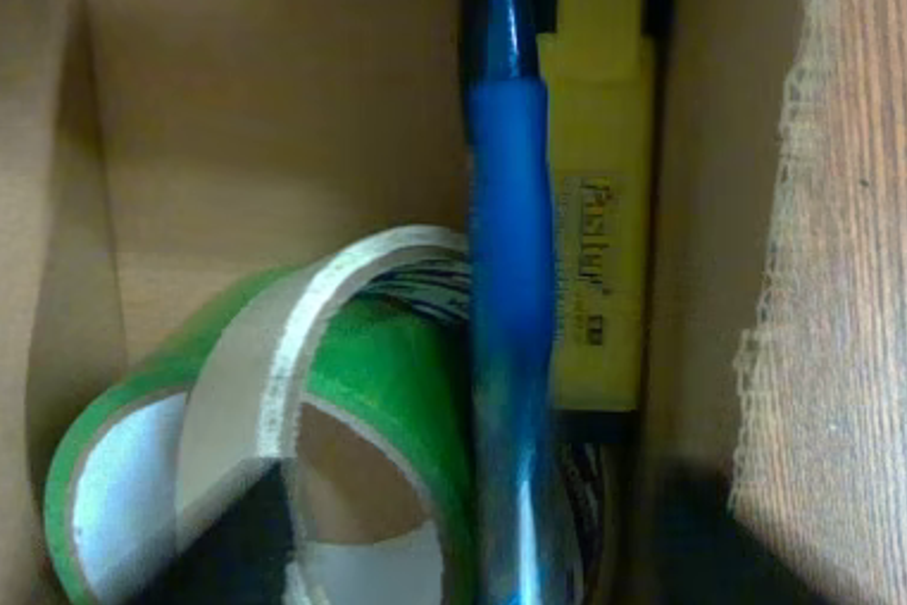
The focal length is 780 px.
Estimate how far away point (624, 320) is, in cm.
15.3
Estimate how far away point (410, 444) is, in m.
0.139
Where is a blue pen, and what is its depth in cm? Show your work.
Pixel: (522, 525)
Edge pixels: (472, 260), (553, 259)
Apparent size = sqrt((553 - 472)^2 + (260 - 259)^2) = 81 px
Actual size ≈ 1.5 cm
Depth = focal length * actual size / apparent size = 780 * 1.5 / 81 = 14.4 cm
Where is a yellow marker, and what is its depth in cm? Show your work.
Pixel: (596, 53)
Edge pixels: (551, 132), (651, 132)
Apparent size = 651 - 551 = 100 px
Actual size ≈ 1.9 cm
Depth = focal length * actual size / apparent size = 780 * 1.9 / 100 = 14.8 cm
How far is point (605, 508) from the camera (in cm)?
16.0
